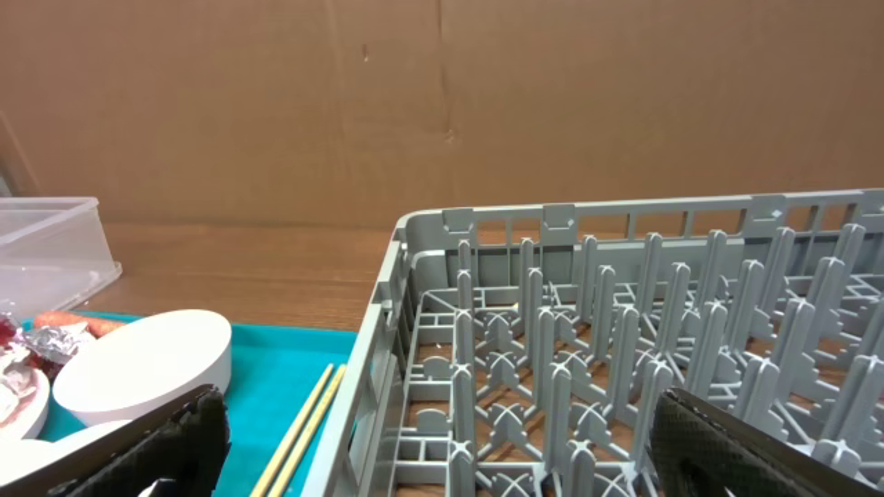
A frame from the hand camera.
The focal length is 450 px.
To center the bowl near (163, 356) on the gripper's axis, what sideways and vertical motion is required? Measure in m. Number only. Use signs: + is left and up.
(0.23, -0.17)
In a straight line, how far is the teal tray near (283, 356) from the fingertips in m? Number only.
0.35
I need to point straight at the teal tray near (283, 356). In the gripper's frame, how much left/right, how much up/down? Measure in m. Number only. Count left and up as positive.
(0.14, -0.19)
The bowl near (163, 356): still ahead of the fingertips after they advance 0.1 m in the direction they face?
Yes
